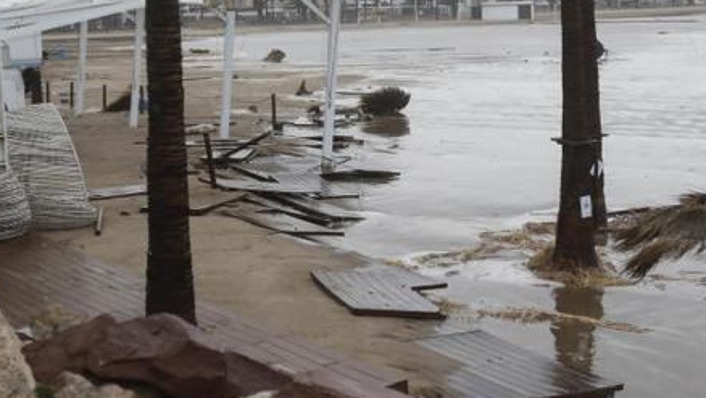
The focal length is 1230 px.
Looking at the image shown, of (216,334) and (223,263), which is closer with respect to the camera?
(216,334)

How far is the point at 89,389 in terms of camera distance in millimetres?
5226

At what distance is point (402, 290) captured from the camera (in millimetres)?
10839

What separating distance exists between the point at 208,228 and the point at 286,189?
4006 millimetres

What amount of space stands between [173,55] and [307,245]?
18.8ft

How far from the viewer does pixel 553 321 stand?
1102cm

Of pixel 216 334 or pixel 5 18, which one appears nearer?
pixel 216 334

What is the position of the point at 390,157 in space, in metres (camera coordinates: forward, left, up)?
(24.24, -0.75, 0.83)

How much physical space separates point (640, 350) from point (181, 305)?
13.8ft

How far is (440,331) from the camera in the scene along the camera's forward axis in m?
9.49

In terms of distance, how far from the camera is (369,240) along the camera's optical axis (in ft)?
49.9

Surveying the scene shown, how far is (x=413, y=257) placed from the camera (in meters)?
14.1

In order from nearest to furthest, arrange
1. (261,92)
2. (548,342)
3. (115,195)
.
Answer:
(548,342)
(115,195)
(261,92)

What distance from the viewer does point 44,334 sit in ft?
23.9

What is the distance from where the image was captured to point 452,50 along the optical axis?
257ft

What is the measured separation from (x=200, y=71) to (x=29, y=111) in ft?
133

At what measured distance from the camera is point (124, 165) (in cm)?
1942

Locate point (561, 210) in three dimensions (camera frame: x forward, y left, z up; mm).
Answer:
(13066, -2223, -120)

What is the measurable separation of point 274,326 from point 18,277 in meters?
2.13

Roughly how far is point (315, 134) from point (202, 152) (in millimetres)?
4886

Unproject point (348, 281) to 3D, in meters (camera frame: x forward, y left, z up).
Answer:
(11.05, 0.03, -0.73)

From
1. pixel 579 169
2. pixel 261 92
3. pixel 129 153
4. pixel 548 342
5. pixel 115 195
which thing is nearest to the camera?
pixel 548 342
